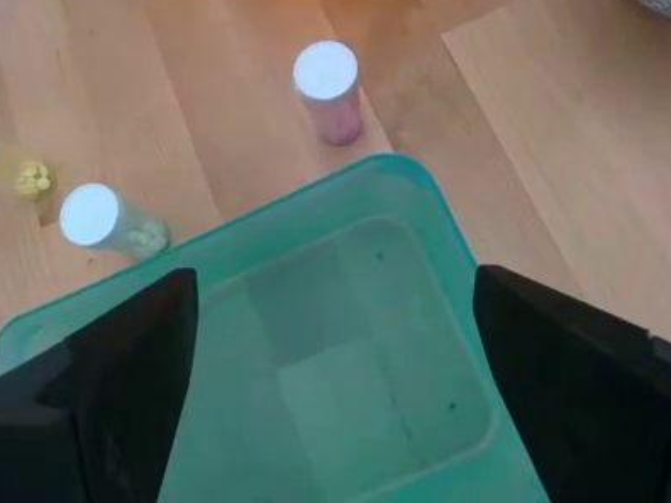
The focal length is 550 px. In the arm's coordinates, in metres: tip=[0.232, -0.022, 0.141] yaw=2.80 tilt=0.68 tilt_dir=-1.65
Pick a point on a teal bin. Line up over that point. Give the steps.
Teal bin: at (344, 409)
Where the gripper would land: (378, 332)
Offset right in the image ≈ -0.016 m
Offset up in the image ≈ -0.033 m
Image right, in the arm's axes = (cos(yaw), sin(yaw)) = (cos(2.80), sin(2.80)) = (-0.942, 0.335)
Image up, in the arm's axes = (-sin(yaw), cos(yaw)) = (-0.335, -0.942)
Move = offset right × image right + offset up × image up = -0.016 × (-0.942, 0.335) + (-0.033) × (-0.335, -0.942) = (0.026, 0.026) m
New position = tip + move = (0.232, -0.022) + (0.026, 0.026) = (0.258, 0.004) m
Distance to move = √(0.026² + 0.026²) = 0.037 m
Lined up to begin with (within 0.02 m)? 0.037 ≥ 0.02, so no
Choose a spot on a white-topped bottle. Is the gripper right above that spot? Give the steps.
White-topped bottle: at (104, 224)
Where the gripper would land: (378, 332)
Offset right in the image ≈ -0.105 m
Offset up in the image ≈ 0.039 m
Image right, in the arm's axes = (cos(yaw), sin(yaw)) = (cos(2.80), sin(2.80)) = (-0.942, 0.335)
Image up, in the arm's axes = (-sin(yaw), cos(yaw)) = (-0.335, -0.942)
Move = offset right × image right + offset up × image up = -0.105 × (-0.942, 0.335) + 0.039 × (-0.335, -0.942) = (0.086, -0.072) m
New position = tip + move = (0.232, -0.022) + (0.086, -0.072) = (0.318, -0.094) m
Distance to move = √(0.086² + (-0.072)²) = 0.112 m
Lined up (within 0.02 m)? 0.112 ≥ 0.02, so no
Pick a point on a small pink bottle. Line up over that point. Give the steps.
Small pink bottle: at (326, 68)
Where the gripper would land: (378, 332)
Offset right in the image ≈ -0.014 m
Offset up in the image ≈ 0.101 m
Image right, in the arm's axes = (cos(yaw), sin(yaw)) = (cos(2.80), sin(2.80)) = (-0.942, 0.335)
Image up, in the arm's axes = (-sin(yaw), cos(yaw)) = (-0.335, -0.942)
Move = offset right × image right + offset up × image up = -0.014 × (-0.942, 0.335) + 0.101 × (-0.335, -0.942) = (-0.021, -0.100) m
New position = tip + move = (0.232, -0.022) + (-0.021, -0.100) = (0.211, -0.122) m
Distance to move = √((-0.021)² + (-0.100)²) = 0.102 m
Lined up to begin with (within 0.02 m)? 0.102 ≥ 0.02, so no
